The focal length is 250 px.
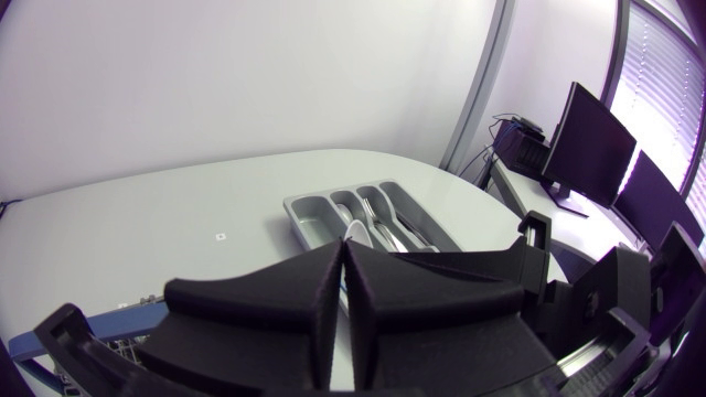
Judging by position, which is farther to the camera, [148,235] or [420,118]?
[420,118]

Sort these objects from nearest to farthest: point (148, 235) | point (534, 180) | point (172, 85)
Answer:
1. point (148, 235)
2. point (172, 85)
3. point (534, 180)

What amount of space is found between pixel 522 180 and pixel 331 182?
38.07 inches

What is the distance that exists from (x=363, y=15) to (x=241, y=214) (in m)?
0.61

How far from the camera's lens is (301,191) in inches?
23.01

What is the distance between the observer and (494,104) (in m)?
1.20

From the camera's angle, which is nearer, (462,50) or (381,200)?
(381,200)

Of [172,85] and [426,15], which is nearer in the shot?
[172,85]

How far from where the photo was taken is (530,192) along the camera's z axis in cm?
89.9

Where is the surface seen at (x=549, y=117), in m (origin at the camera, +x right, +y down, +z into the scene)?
(1.683, -0.507, 1.466)

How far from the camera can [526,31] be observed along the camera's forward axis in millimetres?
1027

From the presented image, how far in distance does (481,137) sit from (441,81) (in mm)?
568

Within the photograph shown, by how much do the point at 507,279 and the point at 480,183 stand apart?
1408 millimetres

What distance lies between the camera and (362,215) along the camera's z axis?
0.50m

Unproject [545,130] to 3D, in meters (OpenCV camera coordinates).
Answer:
(1.645, -0.399, 1.507)

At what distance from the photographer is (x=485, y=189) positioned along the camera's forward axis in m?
1.31

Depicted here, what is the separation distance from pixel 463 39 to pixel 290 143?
2.756 ft

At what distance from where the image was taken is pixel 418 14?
0.68 m

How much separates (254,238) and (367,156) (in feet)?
1.59

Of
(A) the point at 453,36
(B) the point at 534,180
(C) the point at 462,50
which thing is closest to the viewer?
(A) the point at 453,36

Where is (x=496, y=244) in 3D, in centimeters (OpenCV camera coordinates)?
(40.8, 17.1, 55.6)

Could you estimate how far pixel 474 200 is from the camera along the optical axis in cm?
72.2

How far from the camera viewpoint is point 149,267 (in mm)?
310
